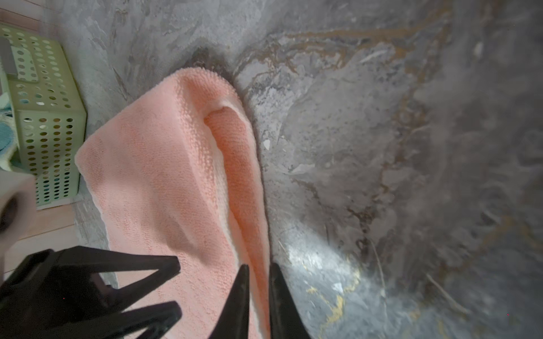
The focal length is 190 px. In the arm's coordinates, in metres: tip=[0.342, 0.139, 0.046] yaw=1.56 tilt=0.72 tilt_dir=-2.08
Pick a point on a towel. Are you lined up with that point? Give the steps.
Towel: at (168, 163)
Going straight down, the gripper lands at: (289, 245)
Gap right in the picture ≈ -0.120 m
Gap up in the picture ≈ 0.042 m
Picture right, in the arm's axes = (cos(yaw), sin(yaw)) = (cos(1.56), sin(1.56)) = (0.011, 1.000)
Picture up, in the arm's axes = (-sin(yaw), cos(yaw)) = (-1.000, 0.011)
Move = gap right * picture right + gap up * picture up = -0.120 * (0.011, 1.000) + 0.042 * (-1.000, 0.011) = (-0.043, -0.120) m
Target = tip + move = (0.342, 0.139) + (-0.043, -0.120) = (0.299, 0.019) m
Length of the move = sqrt((-0.043)^2 + (-0.120)^2) = 0.127 m
Lined up (within 0.02 m)? 0.127 >= 0.02, so no
